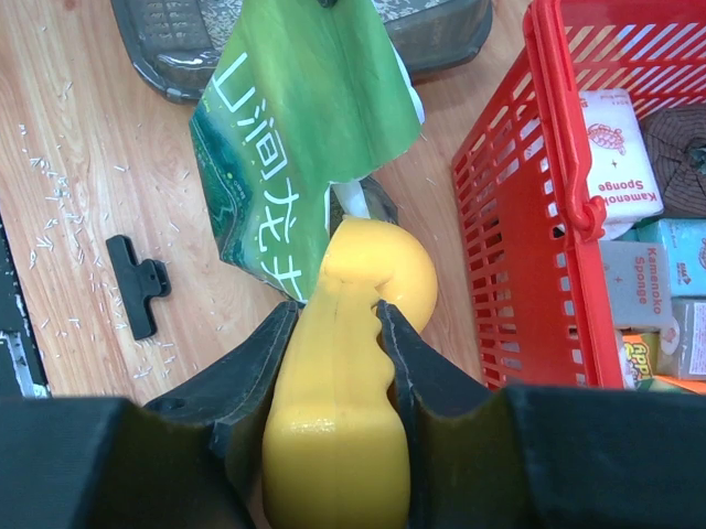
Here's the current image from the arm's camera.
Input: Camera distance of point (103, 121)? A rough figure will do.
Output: approximately 46cm
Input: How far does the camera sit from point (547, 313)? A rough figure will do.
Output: approximately 33cm
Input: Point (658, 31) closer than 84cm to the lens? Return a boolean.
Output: true
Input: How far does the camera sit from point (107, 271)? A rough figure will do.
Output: approximately 44cm
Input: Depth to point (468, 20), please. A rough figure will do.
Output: approximately 43cm
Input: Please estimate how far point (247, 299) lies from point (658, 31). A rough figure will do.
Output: approximately 39cm
